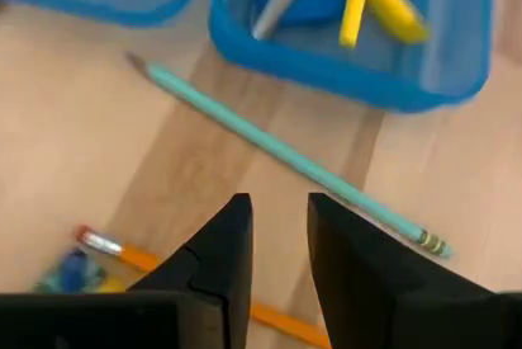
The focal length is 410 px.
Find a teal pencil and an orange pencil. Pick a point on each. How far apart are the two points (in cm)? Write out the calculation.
Teal pencil: pixel (427, 240), depth: about 21.6 cm
Orange pencil: pixel (266, 315), depth: about 18.9 cm
Offset across the image: about 9.1 cm
Depth offset = 21.6 - 18.9 = 2.7 cm
Total distance = sqrt(offset across the image^2 + depth offset^2) = sqrt(9.1^2 + 2.7^2) = 9.5 cm
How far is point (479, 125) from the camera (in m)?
0.25
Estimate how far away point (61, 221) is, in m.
0.18
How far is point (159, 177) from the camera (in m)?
0.19
